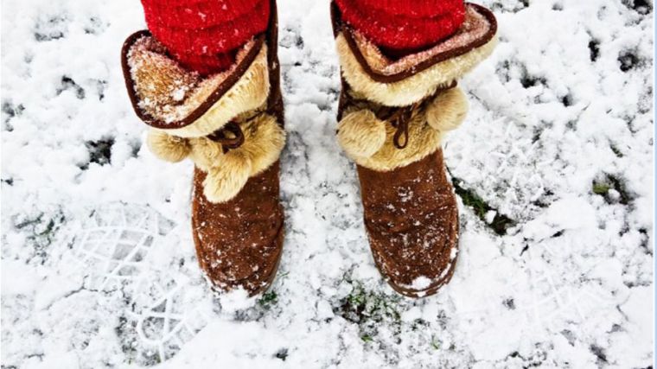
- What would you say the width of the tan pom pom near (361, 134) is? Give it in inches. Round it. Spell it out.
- two inches
